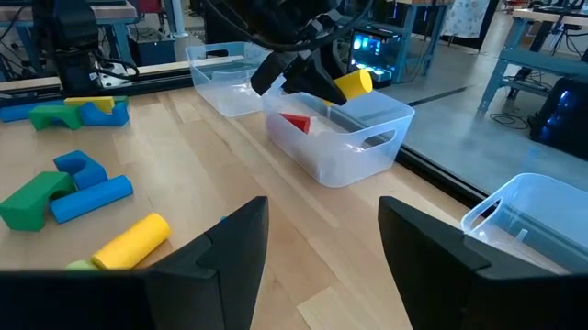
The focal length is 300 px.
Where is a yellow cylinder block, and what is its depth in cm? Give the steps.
Pixel: (130, 247)
Edges: (123, 233), (141, 258)
Span in pixels = √((141 - 123)² + (258 - 233)²) = 31 px
Physical span ≈ 2.8 cm
Depth = focal length × physical span / span in pixels = 300 × 2.8 / 31 = 27.1 cm
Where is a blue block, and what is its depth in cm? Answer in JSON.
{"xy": [95, 197], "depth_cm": 32.3}
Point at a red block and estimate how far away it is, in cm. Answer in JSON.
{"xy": [303, 120], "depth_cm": 46.8}
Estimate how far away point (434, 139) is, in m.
2.37
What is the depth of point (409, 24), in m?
3.09
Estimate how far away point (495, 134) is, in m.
2.49
